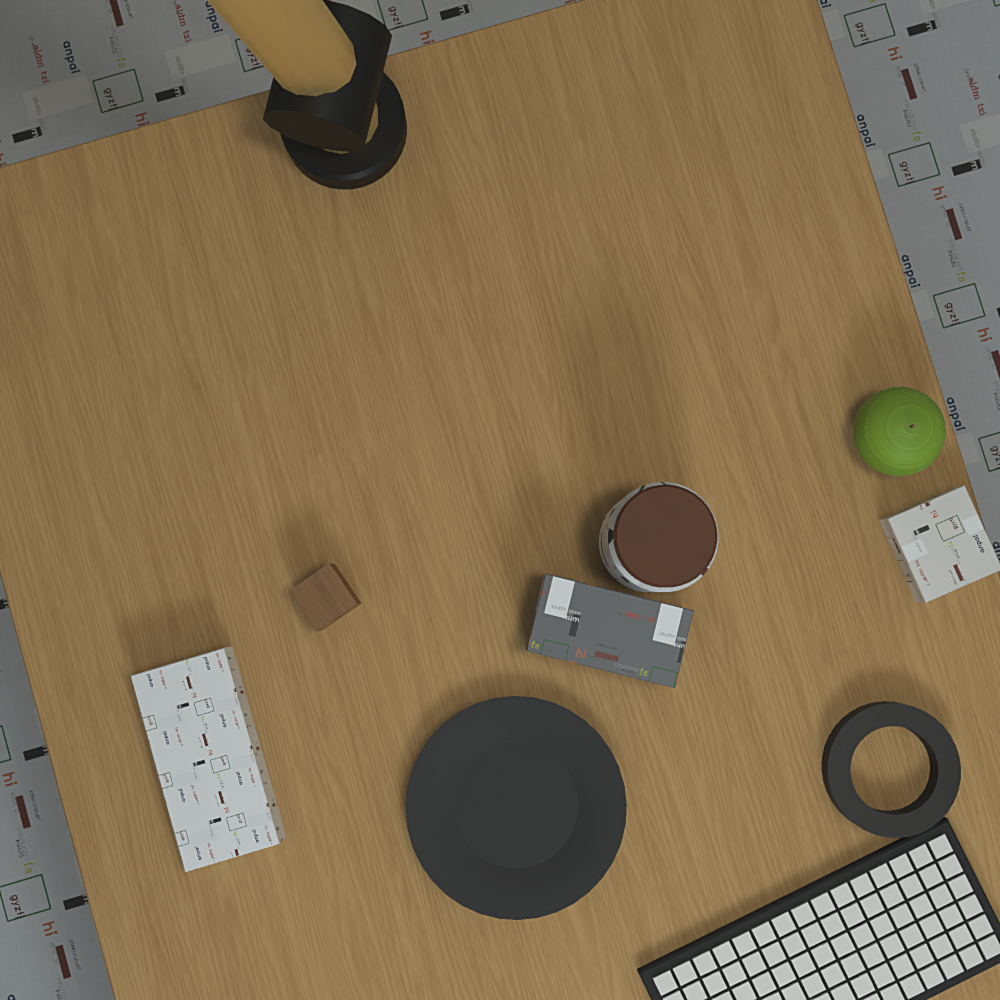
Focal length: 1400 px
What distance is there between the box located at (940, 544) and the keyboard located at (849, 934)? Report lengths in m. Leave out the unit.
0.35
Is the gap between the camera and the box located at (940, 544) smaller than 0.95m? Return a boolean.
false
What's the distance between the spot at (278, 822) and the jar located at (659, 538)? Report lengths in m. Leave out the unit.
0.42
